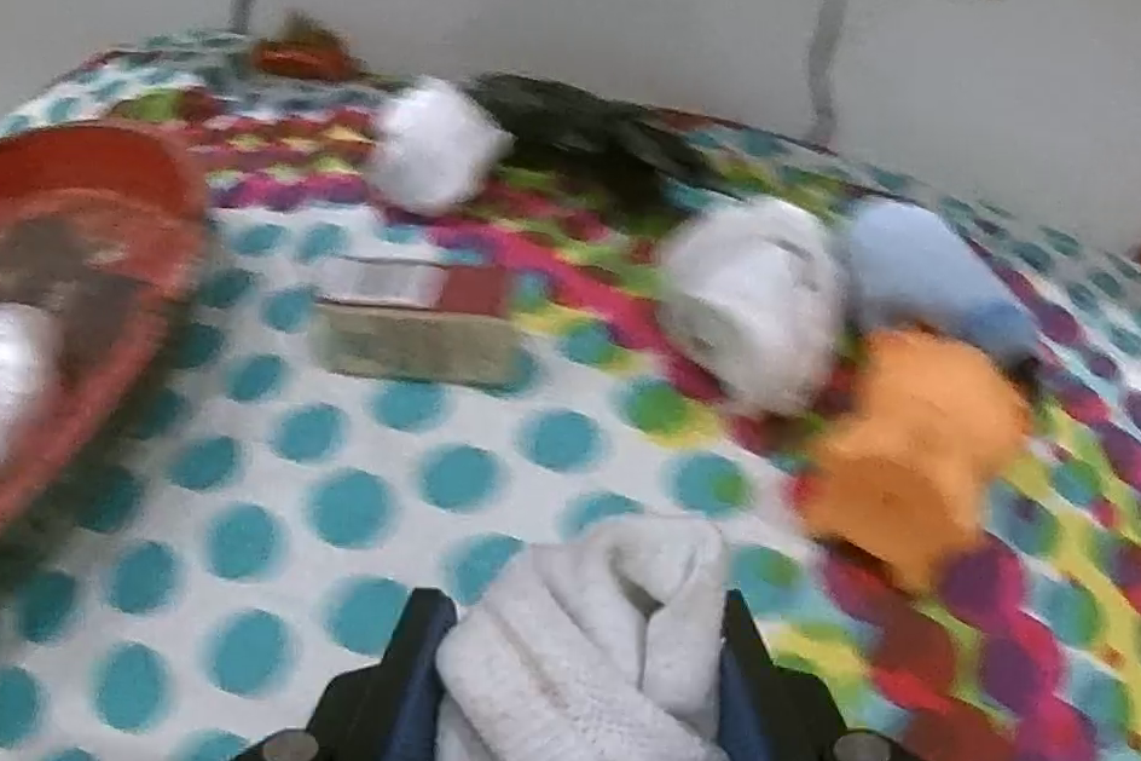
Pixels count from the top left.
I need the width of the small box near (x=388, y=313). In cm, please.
3.7

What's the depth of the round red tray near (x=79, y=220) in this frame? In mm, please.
304

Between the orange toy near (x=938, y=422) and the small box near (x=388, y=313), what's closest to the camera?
orange toy

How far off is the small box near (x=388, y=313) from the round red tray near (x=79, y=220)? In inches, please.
8.6

